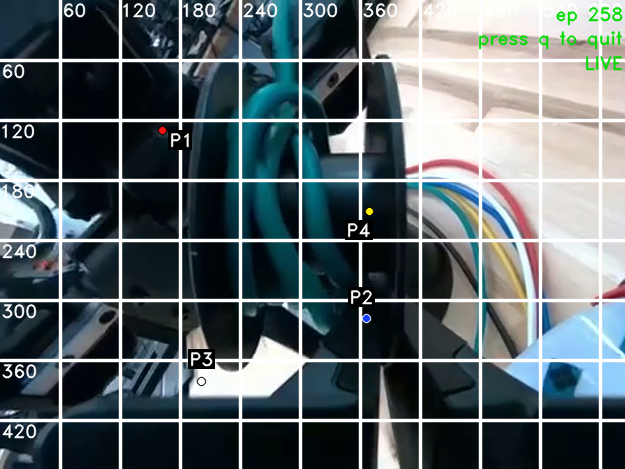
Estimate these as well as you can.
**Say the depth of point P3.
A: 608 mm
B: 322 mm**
A

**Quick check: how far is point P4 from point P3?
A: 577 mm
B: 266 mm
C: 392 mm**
A

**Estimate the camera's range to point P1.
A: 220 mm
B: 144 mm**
B

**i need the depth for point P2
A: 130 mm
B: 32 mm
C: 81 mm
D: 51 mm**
C

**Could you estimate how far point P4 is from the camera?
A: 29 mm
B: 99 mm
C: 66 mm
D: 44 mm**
B

